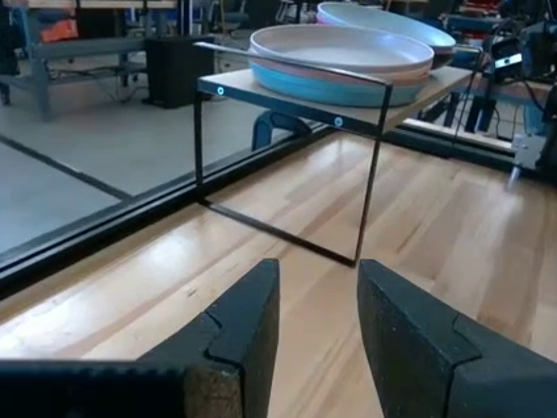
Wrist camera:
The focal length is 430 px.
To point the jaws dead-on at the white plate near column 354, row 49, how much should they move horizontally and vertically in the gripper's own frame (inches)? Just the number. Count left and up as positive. (-2.6, +2.2)
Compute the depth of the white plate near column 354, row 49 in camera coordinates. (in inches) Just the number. 19.2
